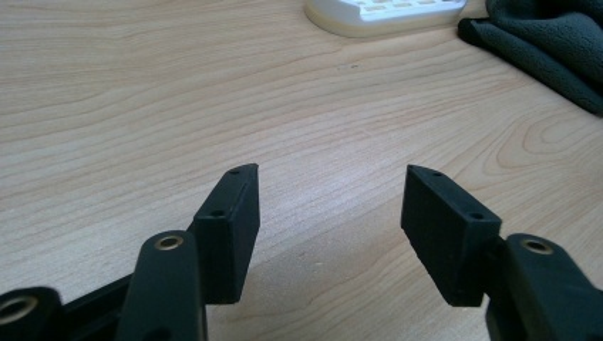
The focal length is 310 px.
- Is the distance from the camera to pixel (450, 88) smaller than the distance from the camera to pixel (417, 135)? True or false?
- false
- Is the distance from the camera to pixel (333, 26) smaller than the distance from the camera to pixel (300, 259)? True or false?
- false
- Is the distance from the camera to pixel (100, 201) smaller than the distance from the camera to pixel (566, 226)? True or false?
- true
